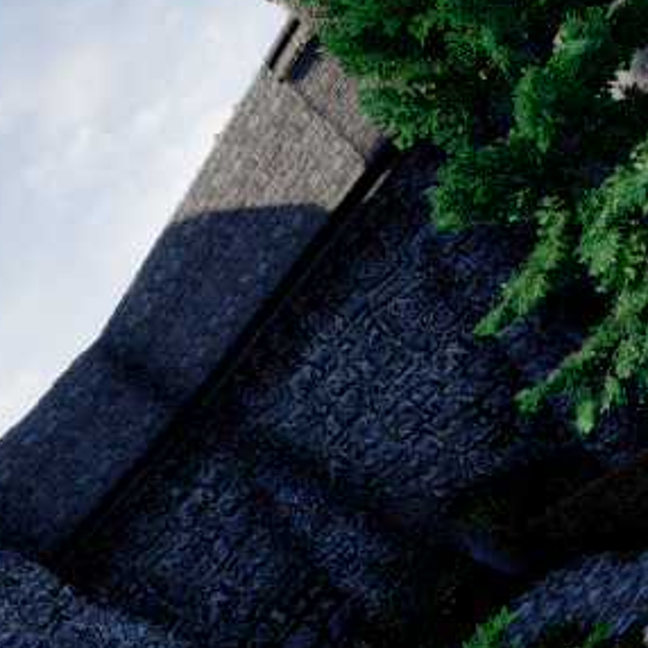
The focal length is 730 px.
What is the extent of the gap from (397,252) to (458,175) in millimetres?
7576

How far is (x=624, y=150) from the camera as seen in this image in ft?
25.7

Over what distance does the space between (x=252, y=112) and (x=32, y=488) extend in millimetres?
10353

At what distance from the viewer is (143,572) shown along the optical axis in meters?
19.1

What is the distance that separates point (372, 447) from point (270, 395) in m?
2.85

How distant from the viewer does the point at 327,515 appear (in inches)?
738

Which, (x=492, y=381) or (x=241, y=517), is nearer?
(x=492, y=381)

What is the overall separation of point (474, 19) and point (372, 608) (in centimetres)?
1476

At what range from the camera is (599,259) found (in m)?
6.99

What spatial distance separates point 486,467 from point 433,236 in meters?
5.85

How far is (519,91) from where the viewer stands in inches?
287

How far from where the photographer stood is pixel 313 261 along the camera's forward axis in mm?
16212

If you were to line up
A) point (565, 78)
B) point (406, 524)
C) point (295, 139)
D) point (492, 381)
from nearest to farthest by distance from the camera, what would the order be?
point (565, 78), point (295, 139), point (492, 381), point (406, 524)

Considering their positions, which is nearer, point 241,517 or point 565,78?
point 565,78

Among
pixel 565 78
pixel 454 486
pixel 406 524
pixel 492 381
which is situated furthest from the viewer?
pixel 406 524

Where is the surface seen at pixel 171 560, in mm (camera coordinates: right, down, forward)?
(-3857, 6206, 19205)

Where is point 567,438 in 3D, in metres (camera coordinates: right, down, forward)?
(5.48, 2.56, 15.50)

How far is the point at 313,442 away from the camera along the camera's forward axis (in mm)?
18925

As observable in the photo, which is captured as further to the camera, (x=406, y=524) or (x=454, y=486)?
(x=406, y=524)

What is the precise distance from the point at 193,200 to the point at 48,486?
310 inches

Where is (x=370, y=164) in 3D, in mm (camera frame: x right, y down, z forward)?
(1009, -2960, 14666)

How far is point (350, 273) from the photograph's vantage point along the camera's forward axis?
16371 millimetres

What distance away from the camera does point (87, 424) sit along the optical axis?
62.5ft
